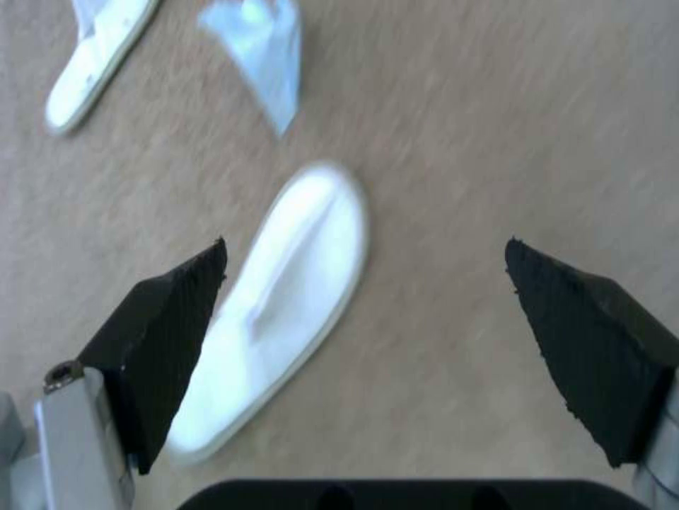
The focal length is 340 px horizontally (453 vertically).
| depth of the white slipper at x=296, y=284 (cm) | 29.8 |
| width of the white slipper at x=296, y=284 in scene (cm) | 9.8 |
